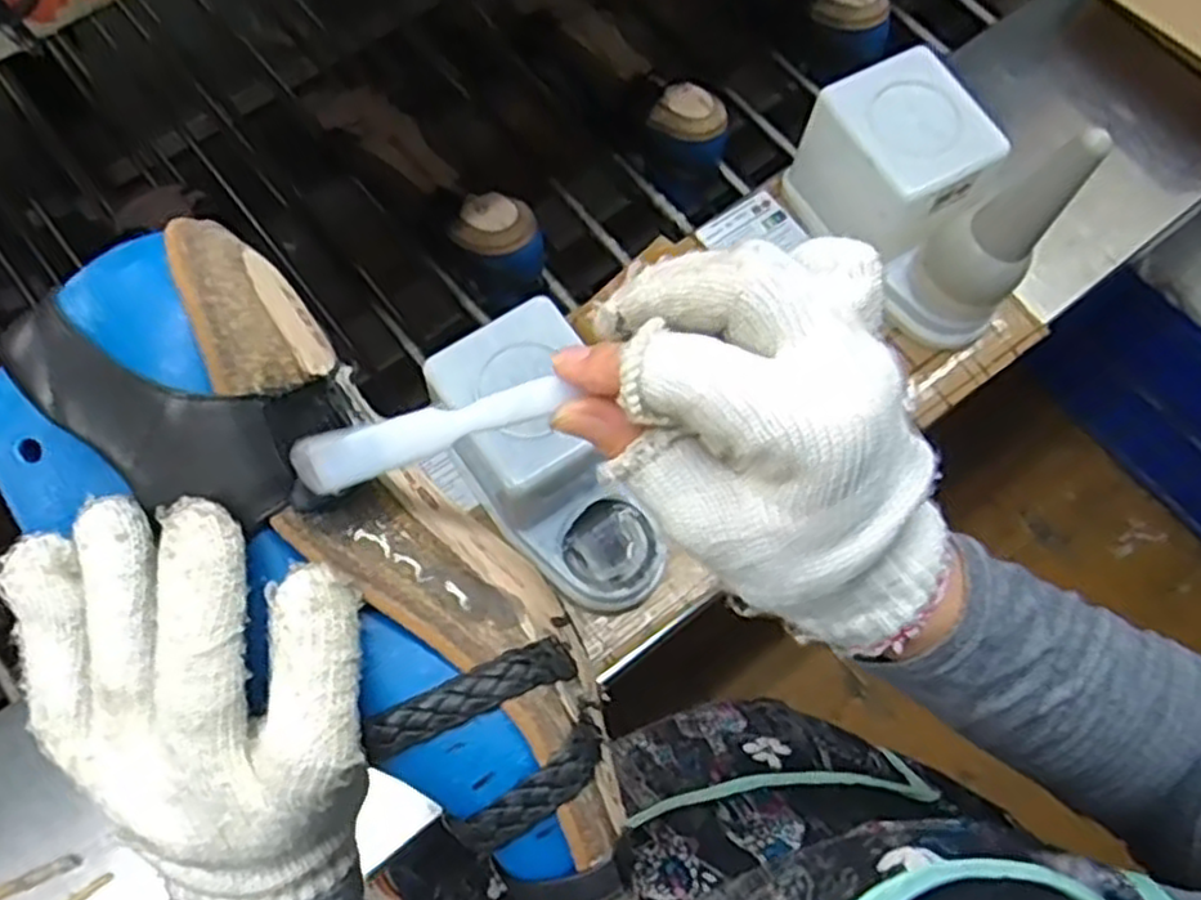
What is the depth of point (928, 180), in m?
0.575
